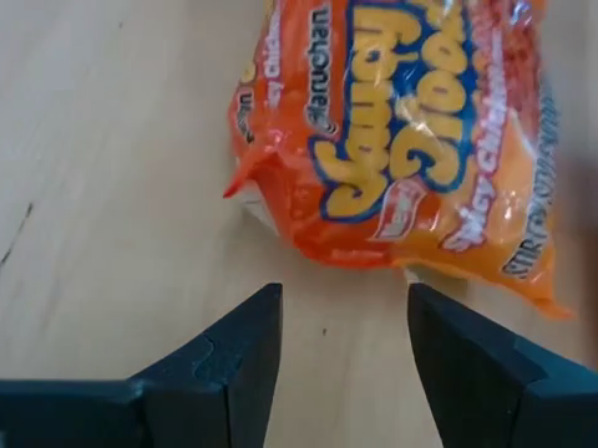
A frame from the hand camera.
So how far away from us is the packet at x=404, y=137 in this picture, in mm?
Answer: approx. 116 millimetres
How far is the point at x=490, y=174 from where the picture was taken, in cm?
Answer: approx. 12.0 centimetres
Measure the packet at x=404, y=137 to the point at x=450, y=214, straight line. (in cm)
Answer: approx. 2.6 centimetres
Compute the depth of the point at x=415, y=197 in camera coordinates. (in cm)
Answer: approx. 11.5 centimetres
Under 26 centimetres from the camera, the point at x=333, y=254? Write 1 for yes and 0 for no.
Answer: 1
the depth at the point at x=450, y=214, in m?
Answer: approx. 0.116 metres
